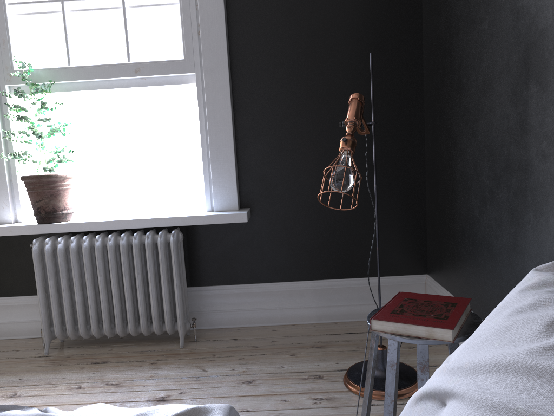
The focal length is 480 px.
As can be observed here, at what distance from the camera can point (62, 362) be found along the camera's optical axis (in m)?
3.23

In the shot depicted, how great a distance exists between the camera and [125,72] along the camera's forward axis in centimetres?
339

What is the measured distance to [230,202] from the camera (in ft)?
11.4

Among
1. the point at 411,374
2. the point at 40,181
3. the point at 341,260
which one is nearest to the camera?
the point at 411,374

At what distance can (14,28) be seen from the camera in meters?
3.39

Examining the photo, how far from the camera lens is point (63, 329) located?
135 inches

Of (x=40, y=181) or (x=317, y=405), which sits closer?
(x=317, y=405)

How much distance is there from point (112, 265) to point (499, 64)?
8.62 ft

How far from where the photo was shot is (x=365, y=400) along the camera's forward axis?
1720mm

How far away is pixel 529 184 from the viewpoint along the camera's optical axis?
2.04 meters

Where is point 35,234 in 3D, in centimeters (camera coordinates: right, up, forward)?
(-185, -13, 366)

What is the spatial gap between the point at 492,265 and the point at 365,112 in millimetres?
1523

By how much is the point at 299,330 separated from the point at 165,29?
7.75 ft

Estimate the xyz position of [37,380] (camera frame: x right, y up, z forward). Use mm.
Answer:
(-1482, -1008, 2970)

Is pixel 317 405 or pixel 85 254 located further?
pixel 85 254

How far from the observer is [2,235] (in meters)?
3.37

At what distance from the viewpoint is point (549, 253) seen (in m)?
1.91

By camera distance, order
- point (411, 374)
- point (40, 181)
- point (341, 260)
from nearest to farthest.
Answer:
point (411, 374) < point (40, 181) < point (341, 260)

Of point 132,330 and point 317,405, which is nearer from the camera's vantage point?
point 317,405

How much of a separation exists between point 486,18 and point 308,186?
1.63 metres

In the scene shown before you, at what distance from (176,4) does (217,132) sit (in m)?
0.93

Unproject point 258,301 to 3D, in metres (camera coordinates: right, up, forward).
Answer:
(-0.14, -0.65, 3.68)

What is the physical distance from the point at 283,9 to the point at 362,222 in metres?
1.65
